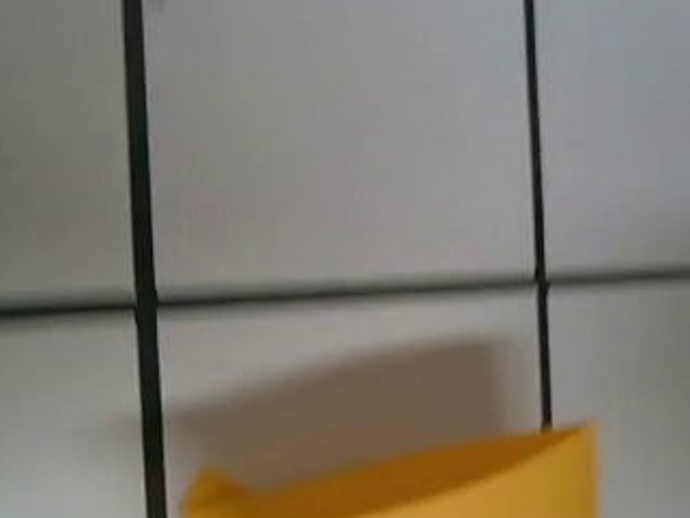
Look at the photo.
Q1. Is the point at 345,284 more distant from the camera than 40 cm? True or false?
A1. False

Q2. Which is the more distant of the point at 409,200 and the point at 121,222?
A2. The point at 409,200

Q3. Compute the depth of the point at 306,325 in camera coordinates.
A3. 17.0 cm

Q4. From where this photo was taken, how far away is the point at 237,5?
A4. 16.6 cm

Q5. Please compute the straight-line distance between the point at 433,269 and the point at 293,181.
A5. 3.9 cm

